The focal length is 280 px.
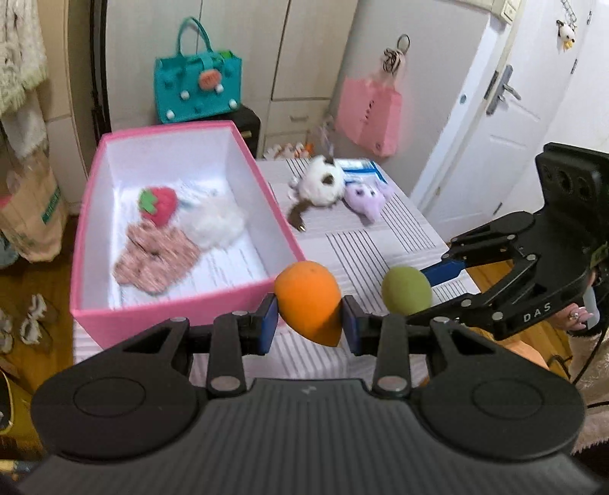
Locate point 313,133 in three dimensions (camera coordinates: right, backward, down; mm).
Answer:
(33, -1373, -512)

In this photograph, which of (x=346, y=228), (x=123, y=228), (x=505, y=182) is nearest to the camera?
(x=123, y=228)

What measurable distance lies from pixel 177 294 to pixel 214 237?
0.081 meters

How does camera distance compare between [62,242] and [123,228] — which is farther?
[62,242]

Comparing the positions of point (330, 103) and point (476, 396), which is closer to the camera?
point (476, 396)

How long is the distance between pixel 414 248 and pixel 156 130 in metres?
0.445

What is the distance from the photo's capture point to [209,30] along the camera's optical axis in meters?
0.776

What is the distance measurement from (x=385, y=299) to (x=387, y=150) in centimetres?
92.5

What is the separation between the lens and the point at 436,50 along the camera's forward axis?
2.508ft

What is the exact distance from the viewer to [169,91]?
2.363 ft

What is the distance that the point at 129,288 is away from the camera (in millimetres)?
281

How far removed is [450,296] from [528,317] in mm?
283

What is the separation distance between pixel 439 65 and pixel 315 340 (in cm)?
99.9

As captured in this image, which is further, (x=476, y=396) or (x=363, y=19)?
(x=363, y=19)

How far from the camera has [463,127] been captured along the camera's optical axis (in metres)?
0.866

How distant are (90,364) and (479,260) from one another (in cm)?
26.3

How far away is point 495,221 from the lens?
0.233 meters

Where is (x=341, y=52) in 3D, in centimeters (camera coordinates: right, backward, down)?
(15.8, -112.8, -85.0)

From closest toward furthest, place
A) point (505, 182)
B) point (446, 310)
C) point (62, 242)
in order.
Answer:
point (446, 310)
point (62, 242)
point (505, 182)

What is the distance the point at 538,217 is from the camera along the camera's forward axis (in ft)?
0.636

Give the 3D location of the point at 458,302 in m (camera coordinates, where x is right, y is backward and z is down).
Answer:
(0.103, -0.171, 0.046)

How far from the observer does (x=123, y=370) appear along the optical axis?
5.5 cm

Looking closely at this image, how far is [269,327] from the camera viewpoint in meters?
0.123
